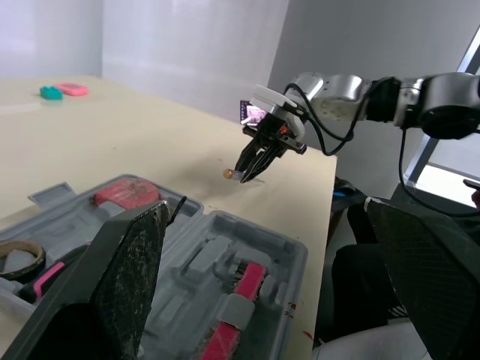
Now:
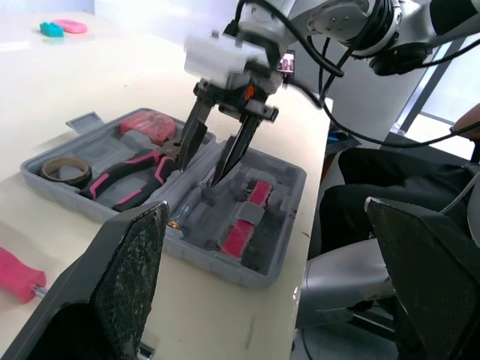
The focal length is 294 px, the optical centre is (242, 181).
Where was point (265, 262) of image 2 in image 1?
out of view
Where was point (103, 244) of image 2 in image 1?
on the gripper
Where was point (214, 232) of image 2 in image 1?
[189, 340]
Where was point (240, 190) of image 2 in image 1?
[227, 275]
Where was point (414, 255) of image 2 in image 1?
on the gripper
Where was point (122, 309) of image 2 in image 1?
on the gripper
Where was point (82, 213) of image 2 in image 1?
[17, 319]
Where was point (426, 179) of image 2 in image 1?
hidden
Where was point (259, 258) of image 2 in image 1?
out of view
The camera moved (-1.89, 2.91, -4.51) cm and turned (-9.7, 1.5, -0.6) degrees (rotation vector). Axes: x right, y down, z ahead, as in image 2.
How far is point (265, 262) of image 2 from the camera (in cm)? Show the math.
Match in image 1: out of view, so can't triangulate
Depth by eye ≈ 23.4 cm
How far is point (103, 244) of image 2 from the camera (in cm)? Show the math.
Match in image 1: it moves with the camera, so can't triangulate
Depth by eye ≈ 6.6 cm
